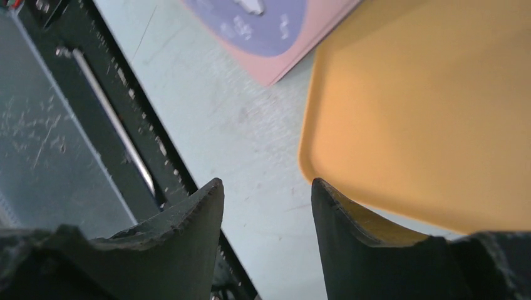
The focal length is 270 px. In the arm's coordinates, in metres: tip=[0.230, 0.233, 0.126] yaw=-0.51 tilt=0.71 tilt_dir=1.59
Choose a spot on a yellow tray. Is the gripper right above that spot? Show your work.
Yellow tray: at (415, 140)
Where the gripper would land: (318, 136)
Error right in the picture ≈ 0.081 m
Error up in the picture ≈ 0.003 m
Picture right, in the arm's axes = (cos(yaw), sin(yaw)) = (cos(-0.51), sin(-0.51)) = (0.873, -0.488)
Picture up, in the arm's axes = (-sin(yaw), cos(yaw)) = (0.488, 0.873)
Move = error right × picture right + error up × picture up = 0.081 × (0.873, -0.488) + 0.003 × (0.488, 0.873) = (0.072, -0.037) m
New position = tip + move = (0.230, 0.233) + (0.072, -0.037) = (0.302, 0.196) m
Distance to move = √(0.072² + (-0.037)²) = 0.081 m
Lined up (within 0.02 m)? 0.081 ≥ 0.02, so no
